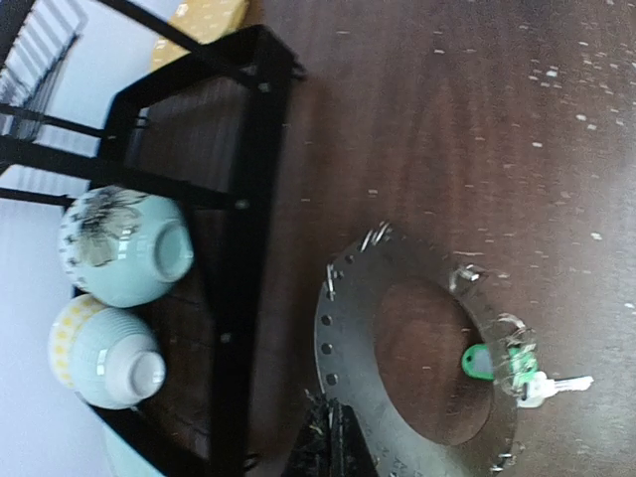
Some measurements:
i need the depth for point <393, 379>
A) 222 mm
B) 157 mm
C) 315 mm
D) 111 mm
A
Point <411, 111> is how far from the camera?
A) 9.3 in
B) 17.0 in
A
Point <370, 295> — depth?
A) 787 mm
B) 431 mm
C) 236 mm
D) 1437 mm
C
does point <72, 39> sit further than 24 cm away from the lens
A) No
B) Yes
B
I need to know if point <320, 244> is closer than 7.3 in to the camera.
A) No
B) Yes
A
